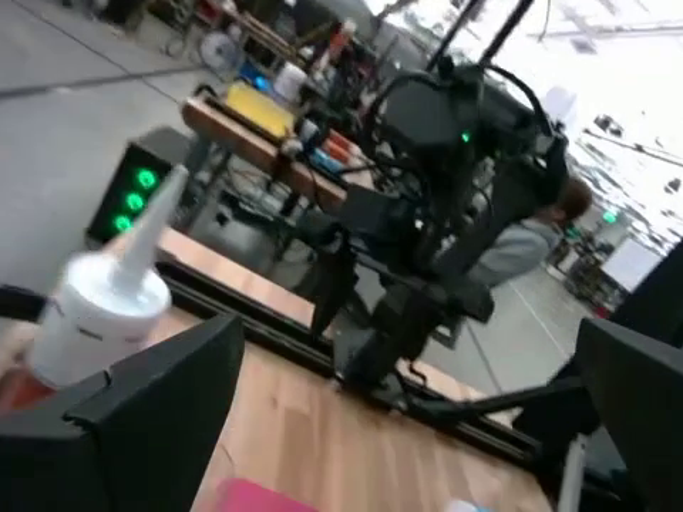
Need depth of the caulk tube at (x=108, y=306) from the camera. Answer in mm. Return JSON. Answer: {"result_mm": 213}
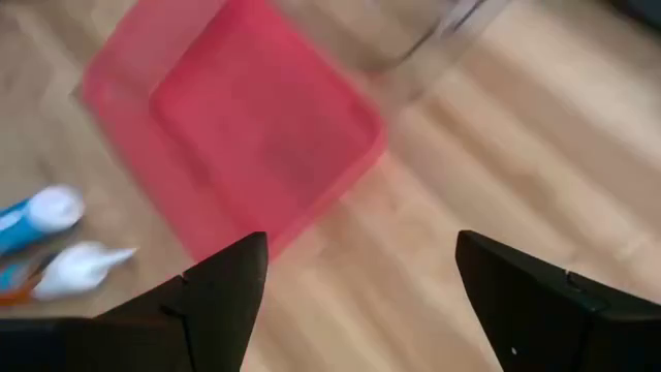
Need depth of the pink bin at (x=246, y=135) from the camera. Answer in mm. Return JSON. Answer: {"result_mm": 337}
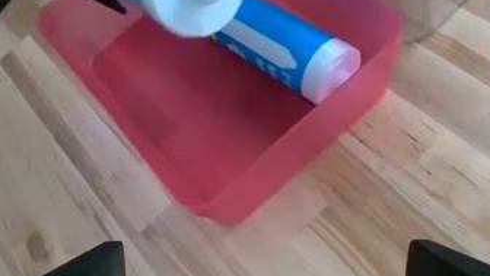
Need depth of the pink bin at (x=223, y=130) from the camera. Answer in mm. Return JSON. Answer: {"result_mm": 386}
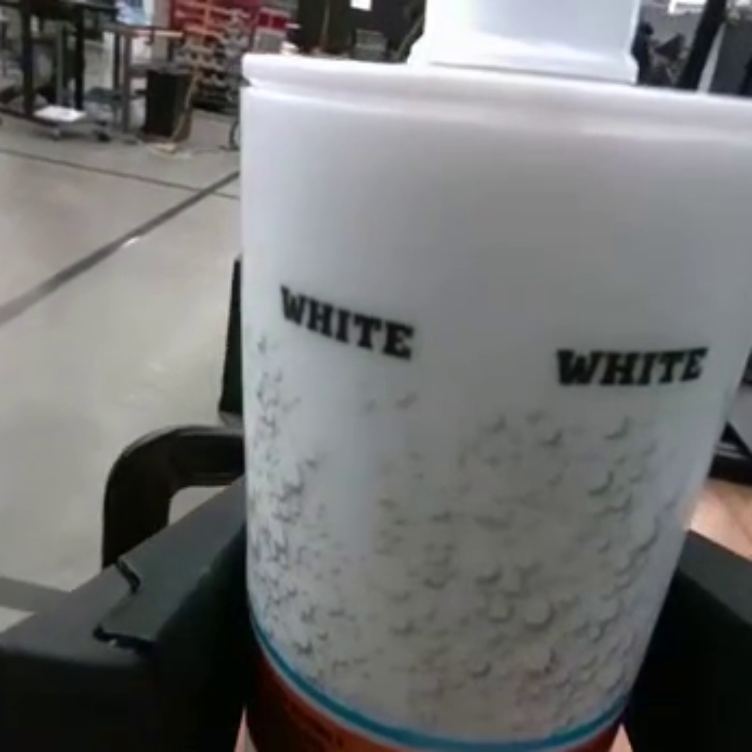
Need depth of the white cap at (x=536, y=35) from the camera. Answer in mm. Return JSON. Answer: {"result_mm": 59}
